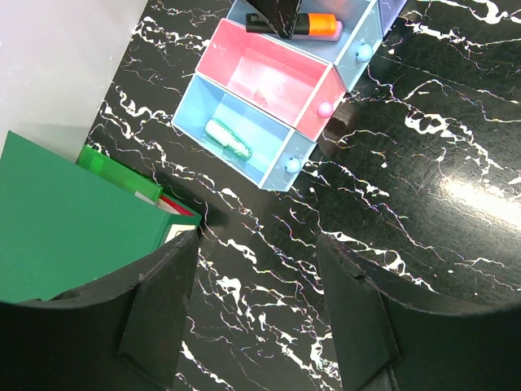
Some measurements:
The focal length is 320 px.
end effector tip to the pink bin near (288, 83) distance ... 13 inches
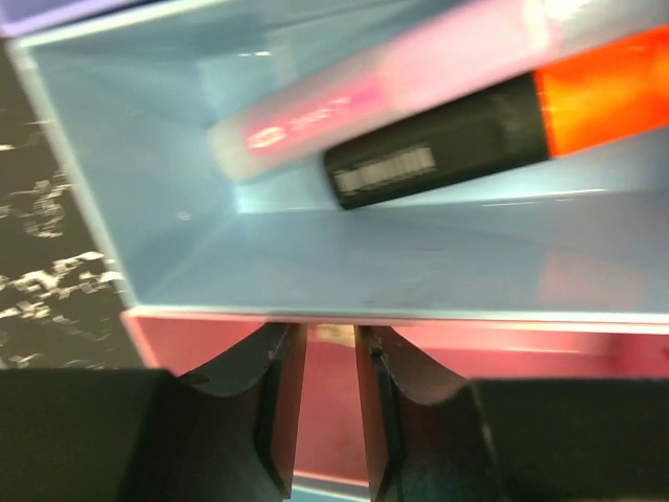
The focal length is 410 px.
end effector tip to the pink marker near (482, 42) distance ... 4 inches
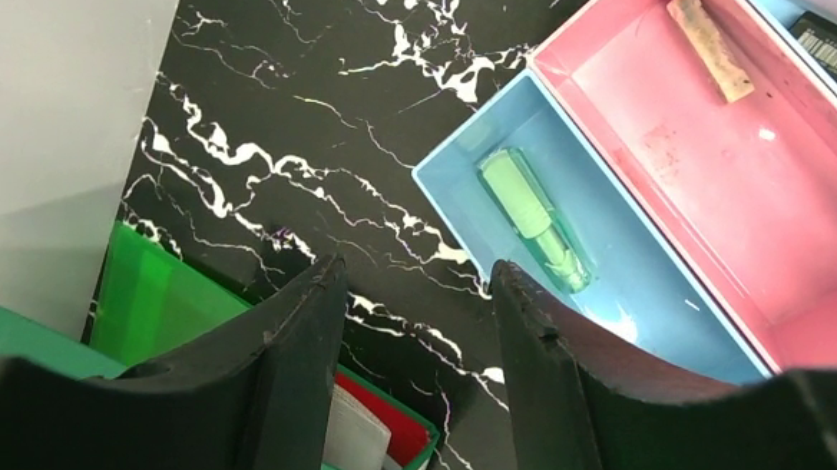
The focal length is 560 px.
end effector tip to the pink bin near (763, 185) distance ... 8 inches
